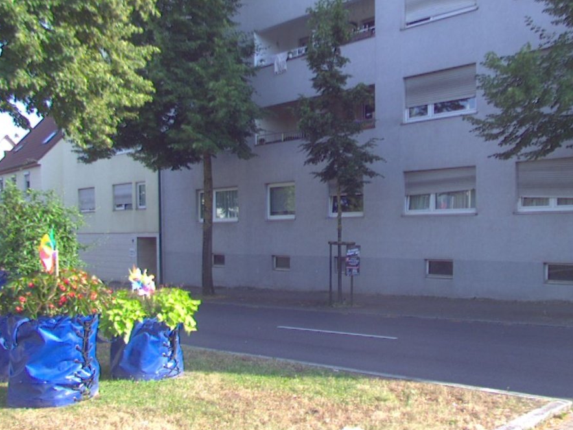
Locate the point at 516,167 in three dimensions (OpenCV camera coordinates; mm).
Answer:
(6067, -1205, 16910)

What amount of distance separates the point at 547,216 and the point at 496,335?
5.71 m

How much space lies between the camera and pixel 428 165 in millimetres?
18771

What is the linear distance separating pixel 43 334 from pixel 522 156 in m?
14.1

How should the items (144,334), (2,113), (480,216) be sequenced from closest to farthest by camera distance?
(144,334) < (2,113) < (480,216)

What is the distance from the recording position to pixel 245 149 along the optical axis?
2152 cm

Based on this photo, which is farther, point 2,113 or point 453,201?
point 453,201

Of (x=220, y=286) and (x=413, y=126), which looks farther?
(x=220, y=286)

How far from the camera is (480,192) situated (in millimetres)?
17570

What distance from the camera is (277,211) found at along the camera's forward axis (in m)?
24.0

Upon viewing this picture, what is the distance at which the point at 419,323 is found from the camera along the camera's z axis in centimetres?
1421

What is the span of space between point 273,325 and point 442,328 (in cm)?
357

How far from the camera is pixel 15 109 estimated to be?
1153 centimetres

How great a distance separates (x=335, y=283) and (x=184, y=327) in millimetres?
14625

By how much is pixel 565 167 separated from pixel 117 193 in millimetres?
21857

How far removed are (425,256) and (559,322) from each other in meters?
5.95

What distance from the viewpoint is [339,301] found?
18188 millimetres

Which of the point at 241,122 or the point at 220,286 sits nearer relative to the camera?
the point at 241,122

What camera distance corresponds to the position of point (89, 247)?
7.74m

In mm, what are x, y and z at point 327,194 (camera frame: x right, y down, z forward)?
(1388, -658, 21709)

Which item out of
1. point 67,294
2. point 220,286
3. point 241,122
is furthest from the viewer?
point 220,286

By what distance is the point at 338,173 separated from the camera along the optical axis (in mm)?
17974

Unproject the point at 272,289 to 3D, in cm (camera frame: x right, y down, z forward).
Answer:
(-49, 266, 2354)
